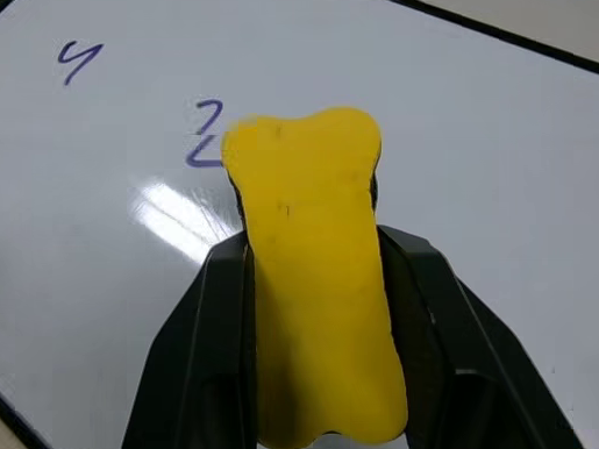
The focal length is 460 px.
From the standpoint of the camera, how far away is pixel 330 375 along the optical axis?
81 mm

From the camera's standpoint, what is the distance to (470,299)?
75mm

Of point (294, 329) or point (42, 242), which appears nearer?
point (294, 329)

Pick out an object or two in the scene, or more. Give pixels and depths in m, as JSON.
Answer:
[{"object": "eraser", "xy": [315, 277], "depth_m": 0.086}]

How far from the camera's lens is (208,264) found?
8.2 cm

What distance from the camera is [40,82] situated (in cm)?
18.4

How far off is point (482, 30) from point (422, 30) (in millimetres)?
23

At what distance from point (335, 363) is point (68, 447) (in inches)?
3.74

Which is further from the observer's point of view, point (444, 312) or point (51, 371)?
point (51, 371)

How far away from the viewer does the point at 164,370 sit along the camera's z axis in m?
0.063

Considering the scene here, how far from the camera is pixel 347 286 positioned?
3.35 inches

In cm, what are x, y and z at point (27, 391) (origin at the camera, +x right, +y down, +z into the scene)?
(-8.3, 5.1, 13.6)

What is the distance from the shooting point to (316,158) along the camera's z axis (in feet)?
0.325

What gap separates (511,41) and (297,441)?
0.539ft

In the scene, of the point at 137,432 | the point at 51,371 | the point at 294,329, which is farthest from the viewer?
the point at 51,371

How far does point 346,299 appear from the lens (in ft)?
0.277

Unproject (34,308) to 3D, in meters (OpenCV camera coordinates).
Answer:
(-0.087, 0.028, 0.146)
